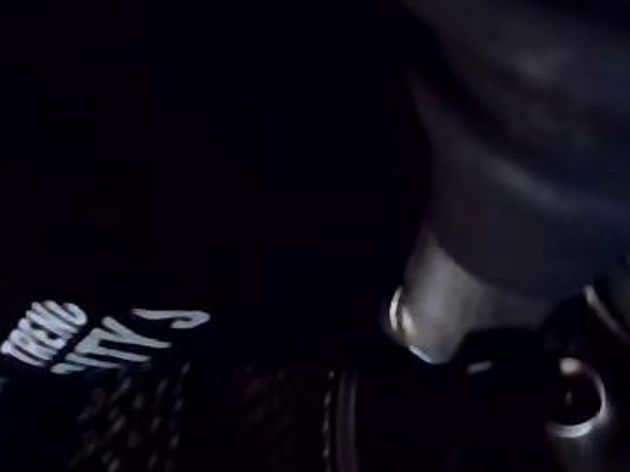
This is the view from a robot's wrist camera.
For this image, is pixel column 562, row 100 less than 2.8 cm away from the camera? No
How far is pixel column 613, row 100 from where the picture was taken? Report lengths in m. About 0.056 m
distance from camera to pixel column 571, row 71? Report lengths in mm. About 56 mm
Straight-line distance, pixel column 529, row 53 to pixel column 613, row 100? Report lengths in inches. About 0.4 in
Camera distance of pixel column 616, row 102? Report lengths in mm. About 56 mm
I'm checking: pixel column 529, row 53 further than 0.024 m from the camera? Yes
